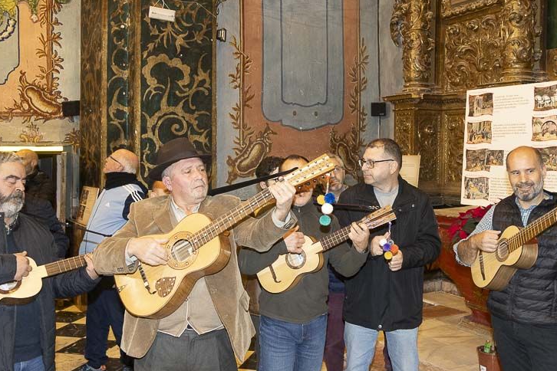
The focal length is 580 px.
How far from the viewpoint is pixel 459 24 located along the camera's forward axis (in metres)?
7.06

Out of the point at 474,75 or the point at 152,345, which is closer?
the point at 152,345

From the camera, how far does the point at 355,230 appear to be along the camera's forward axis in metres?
2.97

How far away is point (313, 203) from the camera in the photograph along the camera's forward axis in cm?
334

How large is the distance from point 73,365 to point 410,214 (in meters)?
3.45

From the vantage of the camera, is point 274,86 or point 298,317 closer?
point 298,317

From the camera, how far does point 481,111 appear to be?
239 inches

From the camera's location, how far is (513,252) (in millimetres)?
3021

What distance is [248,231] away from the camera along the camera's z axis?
272 centimetres

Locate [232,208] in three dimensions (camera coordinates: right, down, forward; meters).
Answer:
(-0.21, 0.11, 2.74)

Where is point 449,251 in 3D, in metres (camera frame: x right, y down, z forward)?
(1.69, 0.65, 5.71)

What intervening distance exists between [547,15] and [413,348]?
174 inches

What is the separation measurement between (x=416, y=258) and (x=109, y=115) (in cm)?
424

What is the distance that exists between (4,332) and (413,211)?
221 cm

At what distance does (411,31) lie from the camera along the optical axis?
7.32 meters

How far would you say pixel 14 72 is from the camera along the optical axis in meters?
7.33

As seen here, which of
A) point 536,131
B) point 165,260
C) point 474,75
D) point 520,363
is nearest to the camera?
point 165,260

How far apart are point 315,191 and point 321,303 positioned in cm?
92

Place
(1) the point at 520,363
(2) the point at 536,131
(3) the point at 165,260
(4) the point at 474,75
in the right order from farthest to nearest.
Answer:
(4) the point at 474,75 > (2) the point at 536,131 > (1) the point at 520,363 > (3) the point at 165,260

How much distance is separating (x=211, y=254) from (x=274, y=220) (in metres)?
0.31

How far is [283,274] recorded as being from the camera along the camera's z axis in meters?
3.14

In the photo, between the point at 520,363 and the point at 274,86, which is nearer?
the point at 520,363

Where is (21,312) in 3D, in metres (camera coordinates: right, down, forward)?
(-1.18, 0.58, 2.76)
